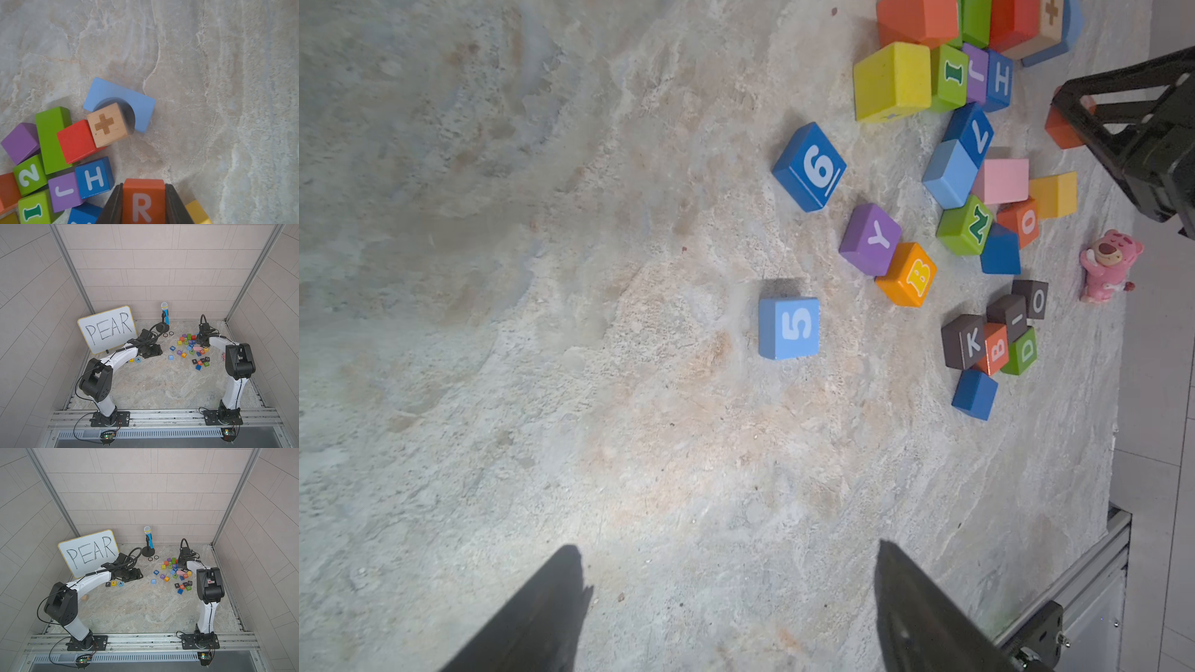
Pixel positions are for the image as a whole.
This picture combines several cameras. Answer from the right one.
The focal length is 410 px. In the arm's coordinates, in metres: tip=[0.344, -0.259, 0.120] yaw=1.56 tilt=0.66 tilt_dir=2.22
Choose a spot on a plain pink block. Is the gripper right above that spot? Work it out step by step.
Plain pink block: at (1002, 180)
Where the gripper would land: (610, 425)
Error right in the image ≈ 0.277 m
Error up in the image ≈ 0.130 m
Image right, in the arm's axes = (cos(yaw), sin(yaw)) = (cos(1.56), sin(1.56)) = (0.011, 1.000)
Image up, in the arm's axes = (-sin(yaw), cos(yaw)) = (-1.000, 0.011)
Move = error right × image right + error up × image up = 0.277 × (0.011, 1.000) + 0.130 × (-1.000, 0.011) = (-0.127, 0.278) m
Target = tip + move = (0.344, -0.259) + (-0.127, 0.278) = (0.217, 0.019) m
Distance to move = √((-0.127)² + 0.278²) = 0.306 m
Lined up (within 0.02 m)? 0.306 ≥ 0.02, so no
